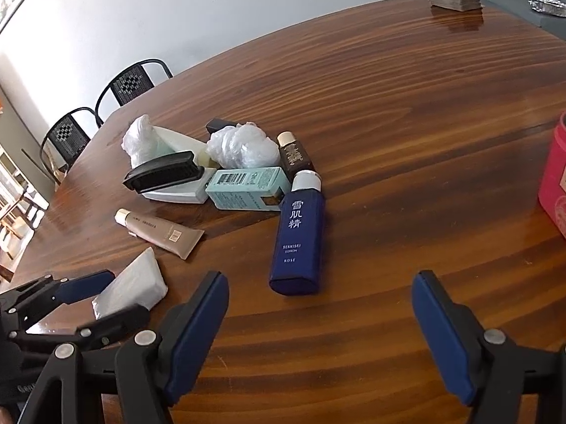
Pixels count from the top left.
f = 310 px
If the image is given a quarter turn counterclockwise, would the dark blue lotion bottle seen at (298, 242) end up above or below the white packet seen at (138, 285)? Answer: Above.
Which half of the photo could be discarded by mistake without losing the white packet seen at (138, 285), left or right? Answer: Right.
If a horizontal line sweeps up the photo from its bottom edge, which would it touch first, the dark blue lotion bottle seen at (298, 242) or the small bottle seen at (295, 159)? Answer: The dark blue lotion bottle.
